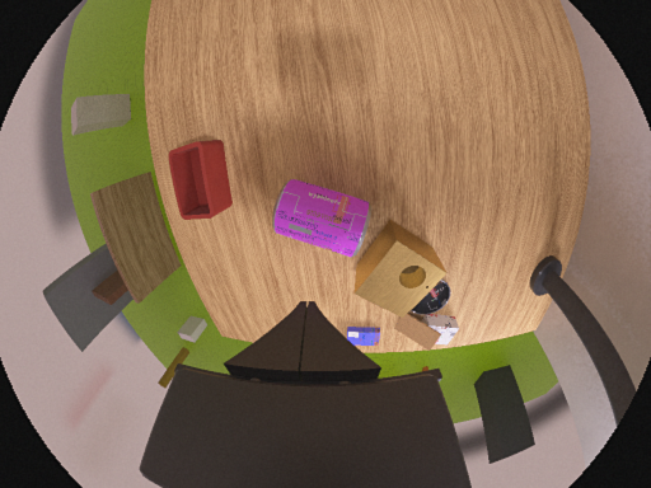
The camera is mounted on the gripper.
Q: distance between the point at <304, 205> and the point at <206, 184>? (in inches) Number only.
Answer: 5.9
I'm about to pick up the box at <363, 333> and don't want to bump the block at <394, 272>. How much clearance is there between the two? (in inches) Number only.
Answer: 4.0
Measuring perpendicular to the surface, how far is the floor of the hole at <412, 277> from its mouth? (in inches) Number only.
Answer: 1.3
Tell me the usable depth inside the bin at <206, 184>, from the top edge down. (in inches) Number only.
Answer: 1.8
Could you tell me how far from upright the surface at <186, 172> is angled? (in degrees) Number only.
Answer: 2
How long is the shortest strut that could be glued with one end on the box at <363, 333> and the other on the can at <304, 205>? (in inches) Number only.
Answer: 7.5
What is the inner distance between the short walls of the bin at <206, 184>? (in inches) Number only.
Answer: 3.9
